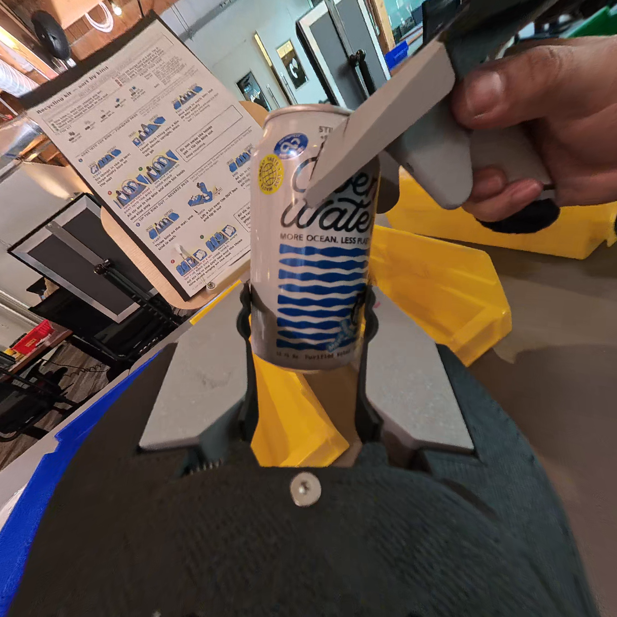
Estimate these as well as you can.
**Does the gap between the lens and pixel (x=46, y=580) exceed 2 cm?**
Yes.

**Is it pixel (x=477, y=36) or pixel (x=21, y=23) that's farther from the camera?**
Pixel (x=21, y=23).

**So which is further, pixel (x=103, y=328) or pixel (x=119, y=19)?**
Pixel (x=119, y=19).

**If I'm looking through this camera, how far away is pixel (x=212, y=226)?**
Roughly 44.1 cm.

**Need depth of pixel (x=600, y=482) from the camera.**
Roughly 15.7 cm.

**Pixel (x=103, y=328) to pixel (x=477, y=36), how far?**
Roughly 243.3 cm.

